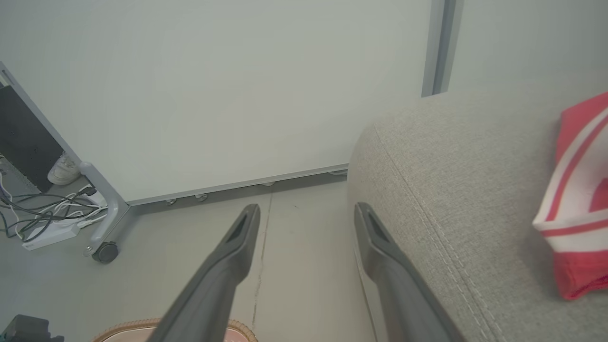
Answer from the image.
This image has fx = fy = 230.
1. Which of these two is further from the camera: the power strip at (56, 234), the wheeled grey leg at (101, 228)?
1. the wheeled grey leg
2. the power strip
2
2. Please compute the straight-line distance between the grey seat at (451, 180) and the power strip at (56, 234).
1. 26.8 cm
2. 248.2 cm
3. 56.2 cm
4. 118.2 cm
4
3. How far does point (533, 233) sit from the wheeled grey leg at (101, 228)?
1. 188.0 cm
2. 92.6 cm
2
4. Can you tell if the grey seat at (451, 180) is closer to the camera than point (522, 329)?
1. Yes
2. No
2
